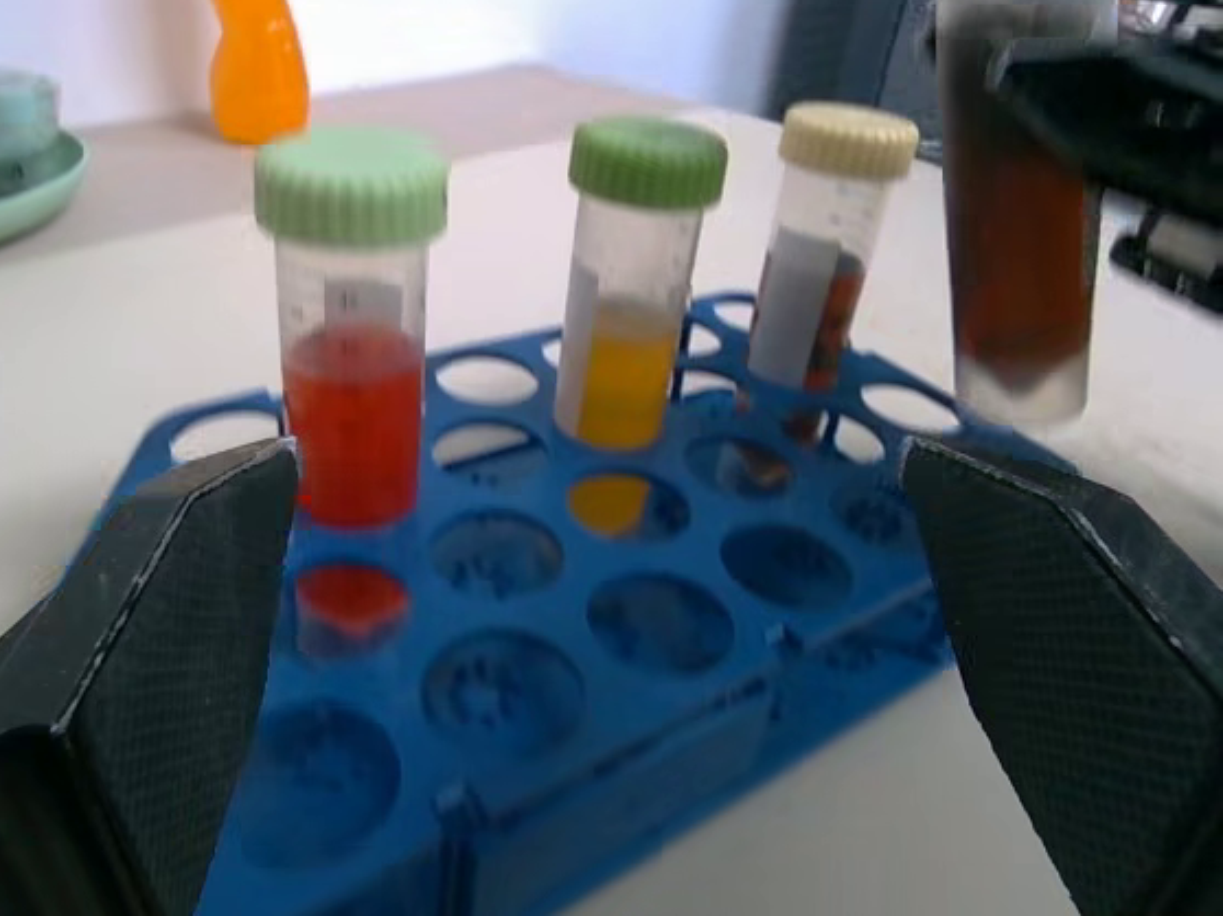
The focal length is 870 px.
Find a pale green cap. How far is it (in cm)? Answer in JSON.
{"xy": [343, 187], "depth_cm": 15.1}
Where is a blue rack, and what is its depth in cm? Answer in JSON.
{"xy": [581, 687], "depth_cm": 15.5}
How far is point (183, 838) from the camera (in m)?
0.067
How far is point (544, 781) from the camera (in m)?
0.138
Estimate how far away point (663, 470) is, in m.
0.216
